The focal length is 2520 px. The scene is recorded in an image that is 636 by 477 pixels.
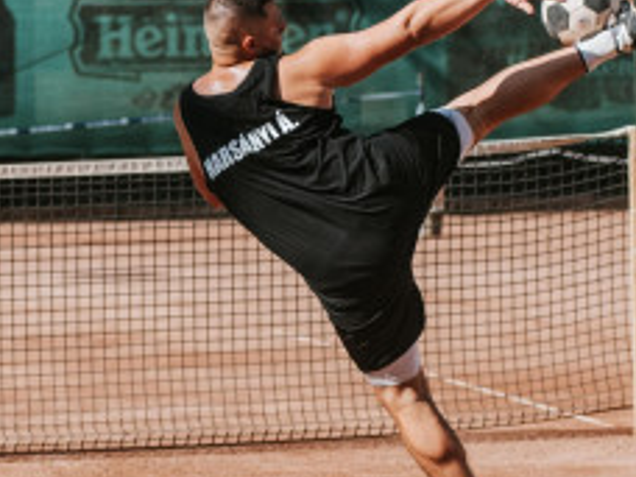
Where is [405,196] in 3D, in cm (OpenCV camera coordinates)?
(26, -12, 746)

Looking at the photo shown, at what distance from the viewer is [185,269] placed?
55.3ft

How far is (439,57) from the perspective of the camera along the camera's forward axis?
20355 millimetres

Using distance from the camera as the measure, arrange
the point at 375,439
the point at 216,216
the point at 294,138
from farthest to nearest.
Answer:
the point at 216,216 → the point at 375,439 → the point at 294,138

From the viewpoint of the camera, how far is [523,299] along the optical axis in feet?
49.9

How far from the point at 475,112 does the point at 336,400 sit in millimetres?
4214

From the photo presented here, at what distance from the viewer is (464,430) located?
10525mm

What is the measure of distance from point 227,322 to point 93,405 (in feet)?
9.46

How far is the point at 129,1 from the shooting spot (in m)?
20.3

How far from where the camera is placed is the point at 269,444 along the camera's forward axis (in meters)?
10.3

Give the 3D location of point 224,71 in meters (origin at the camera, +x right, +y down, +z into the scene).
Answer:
(-0.28, -0.50, 7.53)

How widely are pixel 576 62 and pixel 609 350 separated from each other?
5.63 metres

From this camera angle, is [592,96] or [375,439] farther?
[592,96]

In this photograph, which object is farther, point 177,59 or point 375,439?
point 177,59

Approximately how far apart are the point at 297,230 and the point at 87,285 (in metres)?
8.62

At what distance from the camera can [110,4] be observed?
20.3 m

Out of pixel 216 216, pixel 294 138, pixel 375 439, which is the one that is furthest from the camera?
pixel 216 216

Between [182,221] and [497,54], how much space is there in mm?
3220

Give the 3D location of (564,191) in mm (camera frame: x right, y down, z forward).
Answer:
(1979, -380, 20162)

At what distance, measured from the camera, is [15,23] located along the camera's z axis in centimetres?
2028

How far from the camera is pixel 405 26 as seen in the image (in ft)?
23.2

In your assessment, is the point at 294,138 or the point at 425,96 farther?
the point at 425,96

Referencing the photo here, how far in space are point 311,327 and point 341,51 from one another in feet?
22.5
